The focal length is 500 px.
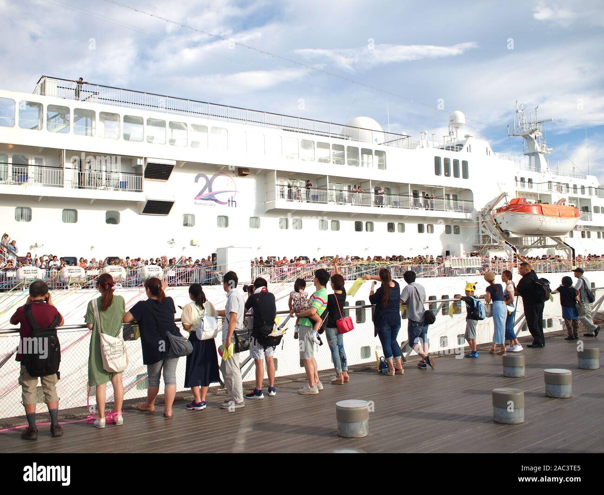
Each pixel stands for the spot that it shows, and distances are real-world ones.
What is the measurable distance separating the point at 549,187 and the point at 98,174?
34.4 metres

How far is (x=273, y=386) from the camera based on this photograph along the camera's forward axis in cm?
796

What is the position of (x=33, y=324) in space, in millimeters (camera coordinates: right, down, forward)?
(-3039, 867, 5664)

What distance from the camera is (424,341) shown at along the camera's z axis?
32.8ft

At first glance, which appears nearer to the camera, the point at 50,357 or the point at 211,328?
the point at 50,357

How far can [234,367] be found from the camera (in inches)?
279

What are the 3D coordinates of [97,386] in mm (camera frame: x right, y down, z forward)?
(-2459, 1669, 6020)

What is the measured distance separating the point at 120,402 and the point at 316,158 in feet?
67.1

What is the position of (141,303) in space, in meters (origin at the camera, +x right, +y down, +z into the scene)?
(-2.08, 0.73, 6.50)

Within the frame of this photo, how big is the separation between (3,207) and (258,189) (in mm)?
10557

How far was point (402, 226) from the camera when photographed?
28781 millimetres

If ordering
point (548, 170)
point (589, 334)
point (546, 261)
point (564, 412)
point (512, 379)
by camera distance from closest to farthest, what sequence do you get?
point (564, 412), point (512, 379), point (589, 334), point (546, 261), point (548, 170)

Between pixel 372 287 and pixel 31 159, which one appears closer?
pixel 372 287

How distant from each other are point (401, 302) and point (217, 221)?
1385cm

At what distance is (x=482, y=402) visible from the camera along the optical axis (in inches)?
284

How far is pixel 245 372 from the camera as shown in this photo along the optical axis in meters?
8.65

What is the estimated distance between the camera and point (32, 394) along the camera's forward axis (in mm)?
5766

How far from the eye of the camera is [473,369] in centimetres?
995

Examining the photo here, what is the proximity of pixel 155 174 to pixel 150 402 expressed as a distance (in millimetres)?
14941

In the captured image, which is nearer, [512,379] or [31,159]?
[512,379]

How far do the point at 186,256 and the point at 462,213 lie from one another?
18.3m

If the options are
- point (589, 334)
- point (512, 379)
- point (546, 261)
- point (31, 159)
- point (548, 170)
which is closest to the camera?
point (512, 379)
